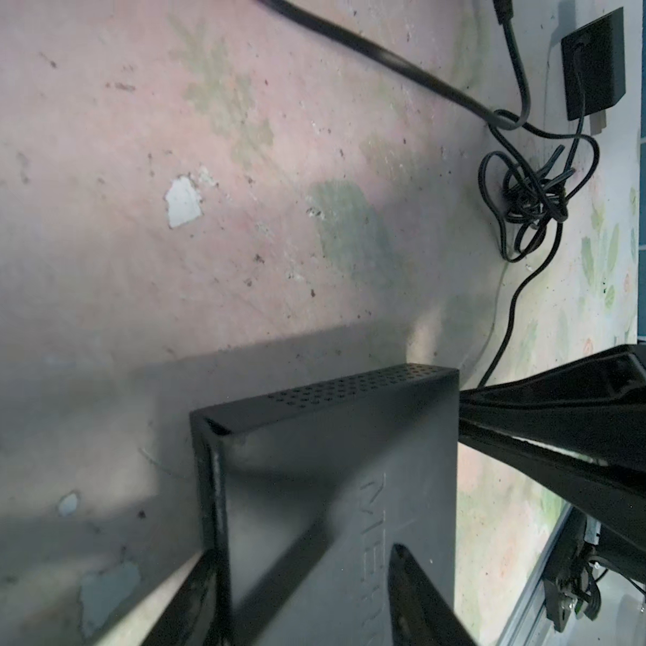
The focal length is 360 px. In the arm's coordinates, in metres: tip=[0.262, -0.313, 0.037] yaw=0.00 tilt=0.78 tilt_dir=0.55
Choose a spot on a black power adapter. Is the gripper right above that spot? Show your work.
Black power adapter: pixel (595, 46)
Where the gripper would land: (299, 558)
Error right in the image ~ 0.249 m
Error up in the image ~ 0.220 m
Image right, in the arm's axes = (cos(yaw), sin(yaw)) = (cos(0.00), sin(0.00)) = (1.000, 0.000)
Image up, in the arm's axes = (-sin(yaw), cos(yaw)) = (0.000, 1.000)
Move = error right * image right + error up * image up = 0.249 * (1.000, 0.000) + 0.220 * (0.000, 1.000) = (0.249, 0.220) m
Target = tip + move = (0.262, -0.313) + (0.249, 0.220) = (0.511, -0.093) m
Length of the move = sqrt(0.249**2 + 0.220**2) = 0.332 m
Lined up (within 0.02 m)? 0.332 >= 0.02, so no
